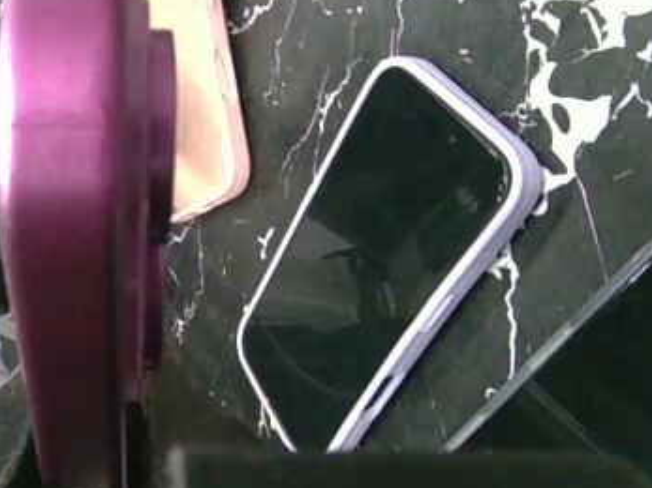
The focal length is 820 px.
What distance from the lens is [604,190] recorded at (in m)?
0.245

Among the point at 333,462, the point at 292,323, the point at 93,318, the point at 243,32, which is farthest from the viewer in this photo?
the point at 243,32

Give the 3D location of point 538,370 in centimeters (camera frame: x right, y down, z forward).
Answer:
(5.8, 3.6, 24.9)

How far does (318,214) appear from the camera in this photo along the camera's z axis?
0.317 metres

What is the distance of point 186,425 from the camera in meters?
0.090

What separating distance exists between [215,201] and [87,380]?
1.057ft

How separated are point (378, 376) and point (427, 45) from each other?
0.114 meters

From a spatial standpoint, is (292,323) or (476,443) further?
(292,323)

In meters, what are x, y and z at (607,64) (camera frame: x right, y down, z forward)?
(0.075, -0.049, 0.243)

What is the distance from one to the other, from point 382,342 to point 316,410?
0.152 ft

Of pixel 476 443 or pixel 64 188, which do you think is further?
pixel 476 443

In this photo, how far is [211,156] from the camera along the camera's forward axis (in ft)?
1.262

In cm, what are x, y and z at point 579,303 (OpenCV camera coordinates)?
(6.9, 1.7, 25.1)

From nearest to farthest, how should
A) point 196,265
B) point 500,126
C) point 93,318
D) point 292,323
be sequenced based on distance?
point 93,318 → point 500,126 → point 292,323 → point 196,265

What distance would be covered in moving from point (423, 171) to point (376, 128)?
0.086ft

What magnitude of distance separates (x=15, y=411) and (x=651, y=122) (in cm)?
19.4

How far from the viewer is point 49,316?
0.190ft

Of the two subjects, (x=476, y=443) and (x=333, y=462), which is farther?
(x=476, y=443)

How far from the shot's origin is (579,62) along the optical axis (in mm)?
249

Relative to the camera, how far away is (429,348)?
293mm

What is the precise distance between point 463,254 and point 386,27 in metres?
0.093

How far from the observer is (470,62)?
27.8 cm

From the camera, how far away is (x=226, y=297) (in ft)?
1.265
